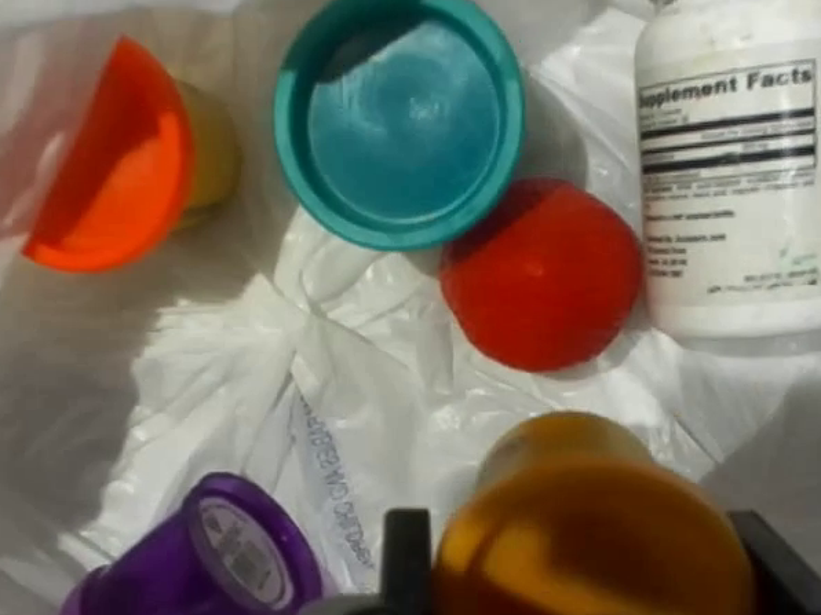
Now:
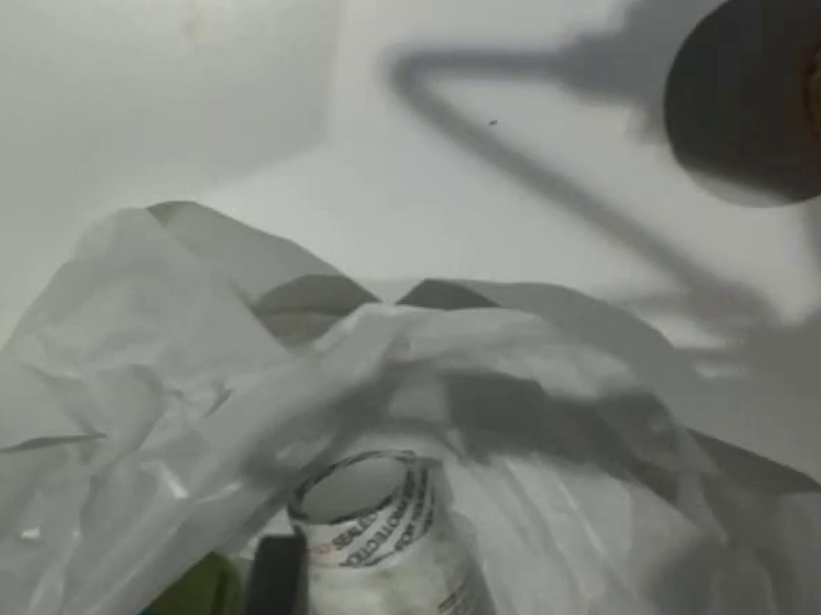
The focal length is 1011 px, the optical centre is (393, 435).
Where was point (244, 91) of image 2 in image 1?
out of view
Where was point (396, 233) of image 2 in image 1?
out of view
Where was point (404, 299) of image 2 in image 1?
out of view
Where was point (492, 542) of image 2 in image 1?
out of view
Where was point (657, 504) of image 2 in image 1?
out of view
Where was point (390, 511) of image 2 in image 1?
out of view
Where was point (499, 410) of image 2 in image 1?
out of view
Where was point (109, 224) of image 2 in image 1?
out of view
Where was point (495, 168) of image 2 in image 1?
out of view
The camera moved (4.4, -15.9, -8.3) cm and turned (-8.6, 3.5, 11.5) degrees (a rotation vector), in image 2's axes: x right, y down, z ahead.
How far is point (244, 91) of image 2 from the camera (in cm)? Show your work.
Same point in image 1: out of view, so can't triangulate
Estimated depth ≈ 25.5 cm
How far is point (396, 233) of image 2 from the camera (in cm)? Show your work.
Same point in image 1: out of view, so can't triangulate
Estimated depth ≈ 26.8 cm
